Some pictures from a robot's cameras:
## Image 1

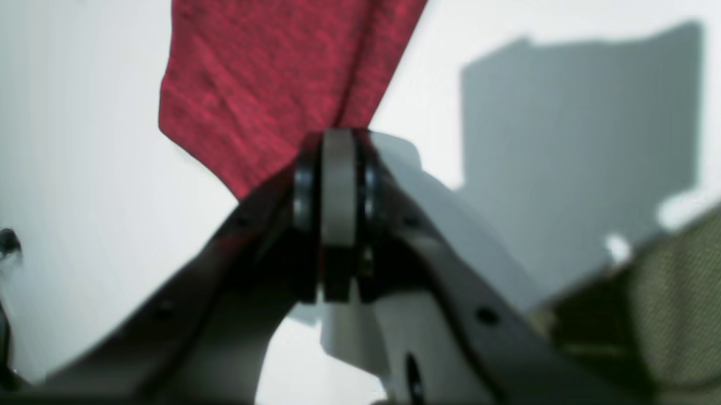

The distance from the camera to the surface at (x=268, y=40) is 5.6 inches.
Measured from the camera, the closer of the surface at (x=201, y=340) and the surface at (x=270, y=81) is the surface at (x=201, y=340).
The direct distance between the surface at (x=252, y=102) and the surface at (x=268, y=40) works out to 1.0 inches.
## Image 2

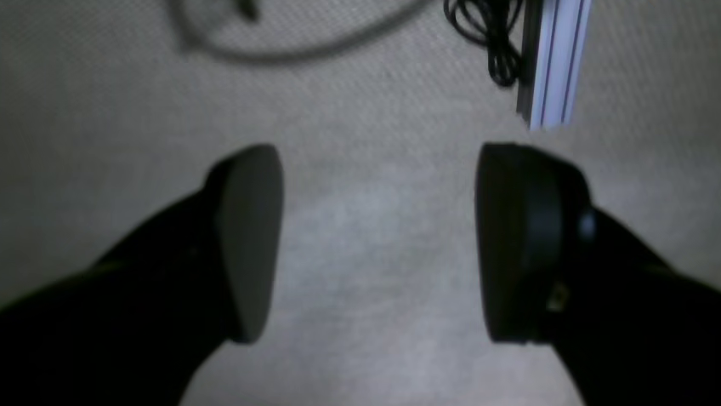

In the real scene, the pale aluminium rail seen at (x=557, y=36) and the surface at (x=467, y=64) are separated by 4.8 inches, point to point.
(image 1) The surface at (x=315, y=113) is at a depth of 5.4 inches.
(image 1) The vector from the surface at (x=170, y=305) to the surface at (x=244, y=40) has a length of 4.6 inches.
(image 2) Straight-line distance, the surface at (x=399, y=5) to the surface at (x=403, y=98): 5.0 inches.
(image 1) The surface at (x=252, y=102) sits 6.0 inches from the camera.
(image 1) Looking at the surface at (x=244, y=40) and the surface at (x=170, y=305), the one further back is the surface at (x=244, y=40).
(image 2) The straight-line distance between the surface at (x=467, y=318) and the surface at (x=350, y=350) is 10.4 inches.
